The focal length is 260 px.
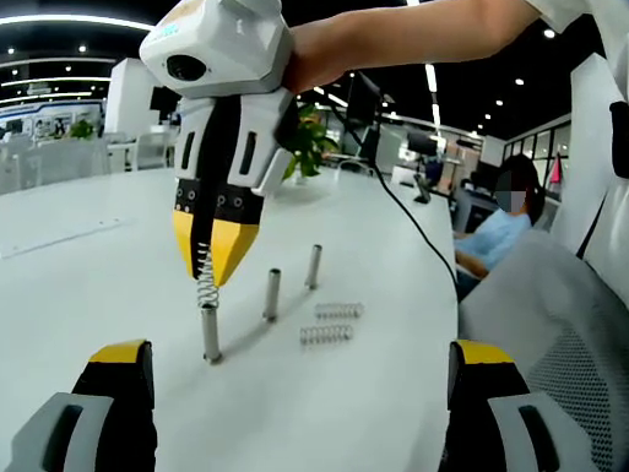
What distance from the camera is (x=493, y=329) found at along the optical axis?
0.246 m

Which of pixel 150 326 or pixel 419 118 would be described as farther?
pixel 419 118

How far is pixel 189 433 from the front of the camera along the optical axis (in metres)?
0.123

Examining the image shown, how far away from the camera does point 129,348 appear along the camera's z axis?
3.09 inches

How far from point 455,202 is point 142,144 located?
398.4cm

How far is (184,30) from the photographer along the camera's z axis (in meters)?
0.076

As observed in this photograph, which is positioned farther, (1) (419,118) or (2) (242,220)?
(1) (419,118)

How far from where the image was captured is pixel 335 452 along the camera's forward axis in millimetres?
133

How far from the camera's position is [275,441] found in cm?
13.5

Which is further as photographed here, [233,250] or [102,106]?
[102,106]

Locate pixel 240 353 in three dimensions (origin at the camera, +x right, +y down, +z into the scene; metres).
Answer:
(-0.065, 0.107, 0.210)

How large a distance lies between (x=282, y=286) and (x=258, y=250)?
0.105 m

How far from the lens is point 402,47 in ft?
0.516

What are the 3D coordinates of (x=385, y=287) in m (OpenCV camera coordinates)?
(0.107, 0.076, 0.373)

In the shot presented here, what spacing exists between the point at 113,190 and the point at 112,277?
1.708ft

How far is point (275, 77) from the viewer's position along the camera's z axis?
123 millimetres

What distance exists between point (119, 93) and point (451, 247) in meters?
6.107

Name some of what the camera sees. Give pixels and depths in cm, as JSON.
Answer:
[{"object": "spring", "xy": [206, 278], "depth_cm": 16.3}]
